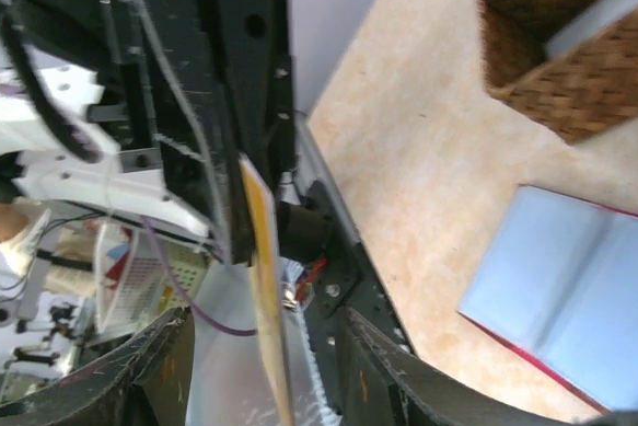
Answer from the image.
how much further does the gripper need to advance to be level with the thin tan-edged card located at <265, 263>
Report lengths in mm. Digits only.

11

